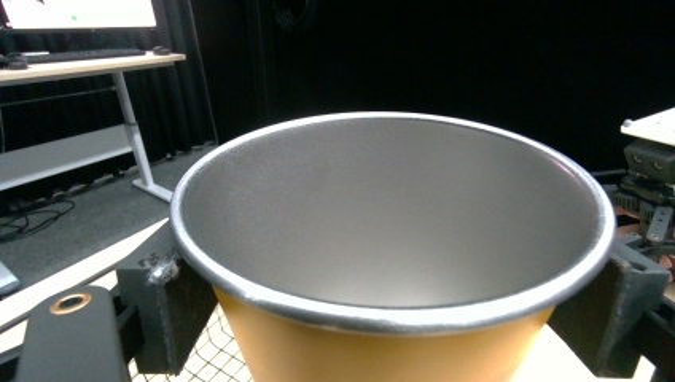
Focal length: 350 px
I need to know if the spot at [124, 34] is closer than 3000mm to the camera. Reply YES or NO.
YES
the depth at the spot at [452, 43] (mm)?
1076
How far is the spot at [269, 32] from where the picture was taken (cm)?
144.3
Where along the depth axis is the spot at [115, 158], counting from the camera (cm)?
208.7
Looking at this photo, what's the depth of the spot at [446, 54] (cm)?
109.7
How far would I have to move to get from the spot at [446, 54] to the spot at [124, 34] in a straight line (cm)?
155.3
